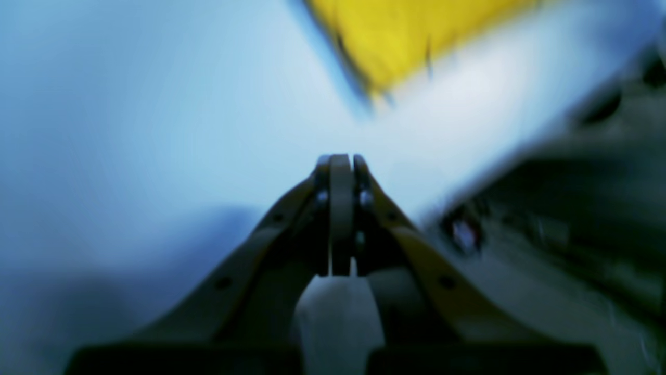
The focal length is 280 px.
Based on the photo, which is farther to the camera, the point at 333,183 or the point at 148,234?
the point at 148,234

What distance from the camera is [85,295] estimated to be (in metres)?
0.21

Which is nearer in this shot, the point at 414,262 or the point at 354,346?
the point at 414,262

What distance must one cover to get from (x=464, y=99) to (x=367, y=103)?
0.06 meters

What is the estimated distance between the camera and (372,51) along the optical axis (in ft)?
0.58

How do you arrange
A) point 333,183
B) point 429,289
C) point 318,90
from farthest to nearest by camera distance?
point 318,90, point 333,183, point 429,289

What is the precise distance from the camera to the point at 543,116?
0.594 ft

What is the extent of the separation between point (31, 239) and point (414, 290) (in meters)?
0.28

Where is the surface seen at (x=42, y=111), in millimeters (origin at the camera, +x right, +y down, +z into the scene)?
(-205, -54, 191)

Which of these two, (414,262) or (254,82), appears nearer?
(414,262)

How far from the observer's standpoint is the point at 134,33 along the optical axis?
0.597 feet

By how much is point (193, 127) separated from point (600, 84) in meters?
0.27

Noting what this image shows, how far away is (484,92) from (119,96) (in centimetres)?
24.0

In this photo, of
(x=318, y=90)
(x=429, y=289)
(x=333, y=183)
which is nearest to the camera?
(x=429, y=289)

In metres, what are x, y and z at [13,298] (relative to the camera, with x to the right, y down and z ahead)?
(-0.255, 0.085, 0.215)

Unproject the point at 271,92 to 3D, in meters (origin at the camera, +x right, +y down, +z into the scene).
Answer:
(-0.044, -0.064, 0.185)

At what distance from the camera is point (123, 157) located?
194 millimetres

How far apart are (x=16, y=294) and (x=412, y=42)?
13.65 inches

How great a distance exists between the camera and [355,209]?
97mm

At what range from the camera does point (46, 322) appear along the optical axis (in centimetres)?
21.8

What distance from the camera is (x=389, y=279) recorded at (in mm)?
80

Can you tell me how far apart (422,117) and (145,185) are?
0.640 ft

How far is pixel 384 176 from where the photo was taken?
0.19m
